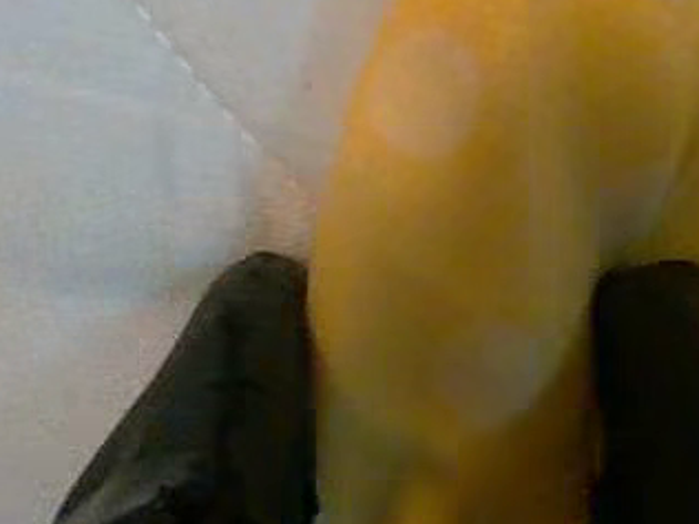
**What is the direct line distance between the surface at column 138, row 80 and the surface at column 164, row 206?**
0.5 inches

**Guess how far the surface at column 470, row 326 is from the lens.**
3.1 inches

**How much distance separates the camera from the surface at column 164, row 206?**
3.8 inches

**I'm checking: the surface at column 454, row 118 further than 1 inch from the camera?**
yes

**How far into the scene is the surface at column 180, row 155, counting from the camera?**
3.7 inches

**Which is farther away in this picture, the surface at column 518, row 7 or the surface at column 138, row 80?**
the surface at column 138, row 80

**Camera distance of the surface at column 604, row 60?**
2.9 inches

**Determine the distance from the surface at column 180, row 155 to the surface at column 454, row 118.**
1.3 inches

